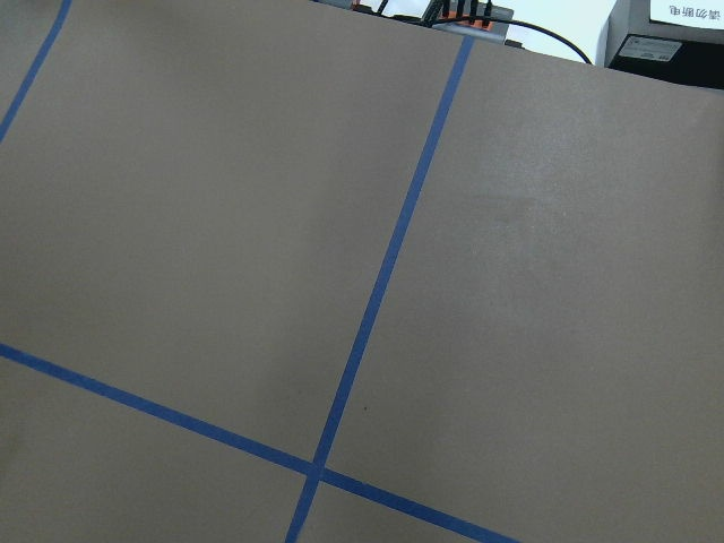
Prompt: Quick sanity check: the point at (422, 336) more than 20 cm out from the camera?
Response: yes

Prompt: Is the point at (70, 110) farther from the camera than the point at (554, 497), or is it the other way around? Reply in plain English.
Response: Out of the point at (70, 110) and the point at (554, 497), the one further from the camera is the point at (70, 110).

Prompt: What depth does the camera see the point at (97, 472) at? Give it in cm. Round it. Reply in plain English.
Response: Seen from the camera, the point at (97, 472) lies at a depth of 42 cm.

Prompt: Depth to the point at (334, 370), please. Give it in cm. Round it. Reply in plain English.
Response: In camera coordinates, the point at (334, 370) has a depth of 42 cm.

Prompt: Looking at this photo, what's the depth of the point at (399, 341)? Give it in cm. Round it. Reply in plain English.
Response: Relative to the camera, the point at (399, 341) sits at a depth of 42 cm.

